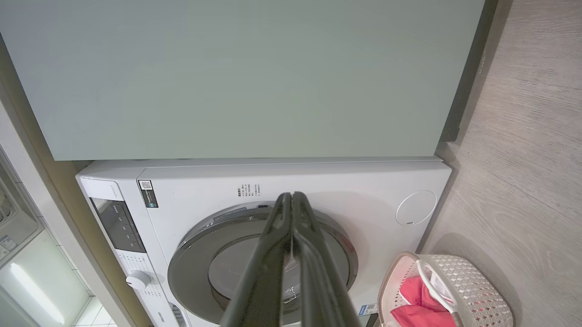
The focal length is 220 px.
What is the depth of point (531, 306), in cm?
39.6
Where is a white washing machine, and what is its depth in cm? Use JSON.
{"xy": [183, 209], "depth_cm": 49.7}
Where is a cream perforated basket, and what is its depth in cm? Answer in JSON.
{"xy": [478, 309], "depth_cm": 41.0}
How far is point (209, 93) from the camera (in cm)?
40.1
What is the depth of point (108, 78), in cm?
36.6
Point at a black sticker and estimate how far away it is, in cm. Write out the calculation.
Position in the image: (146, 187)
Edge pixels: (143, 179), (152, 207)
Size in pixels = √((152 − 143)² + (207 − 179)²) = 29 px
Actual size ≈ 6.5 cm
Depth = focal length × actual size ÷ size in pixels = 220 × 6.5 ÷ 29 = 49.3 cm
